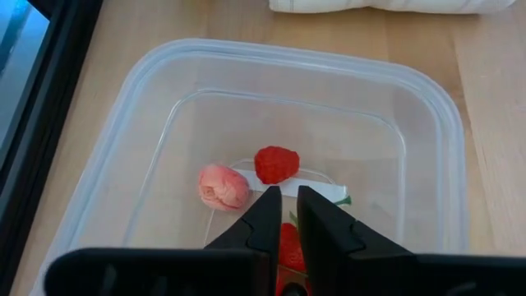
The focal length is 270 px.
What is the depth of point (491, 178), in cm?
16.1
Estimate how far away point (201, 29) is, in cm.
21.4
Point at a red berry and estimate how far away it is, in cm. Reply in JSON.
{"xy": [276, 164], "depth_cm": 16.3}
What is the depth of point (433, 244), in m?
0.16
